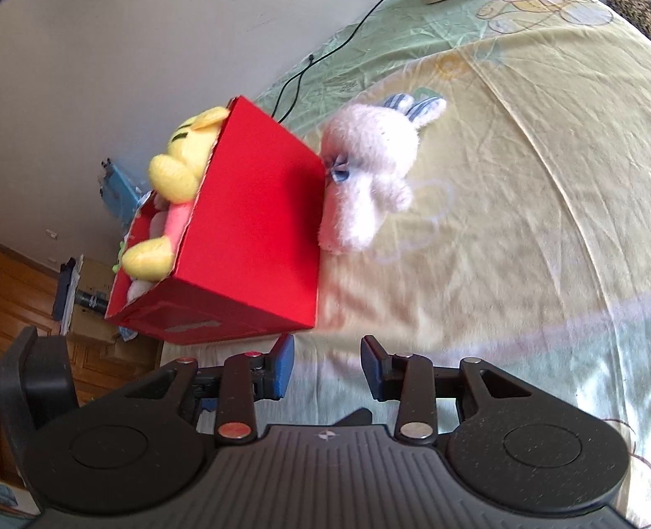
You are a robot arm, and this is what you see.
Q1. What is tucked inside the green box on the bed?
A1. The box is red, not green, and it has plush toys in it, including a yellow one.

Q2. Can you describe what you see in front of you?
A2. A pale pink plush rabbit lies on a bed covered with a pastel patterned sheet, next to an open red box holding a yellow plush toy and other soft toys. Your black gripper is at the bottom of the view, and a dark cable runs across the bed near the wall. Beyond the bed, some other items sit by a wooden floor.

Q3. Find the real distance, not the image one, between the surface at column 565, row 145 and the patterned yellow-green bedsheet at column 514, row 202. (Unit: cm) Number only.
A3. 6.3

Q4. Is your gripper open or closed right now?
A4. Your gripper is open.

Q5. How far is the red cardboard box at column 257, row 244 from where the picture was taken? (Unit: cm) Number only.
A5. 23.7

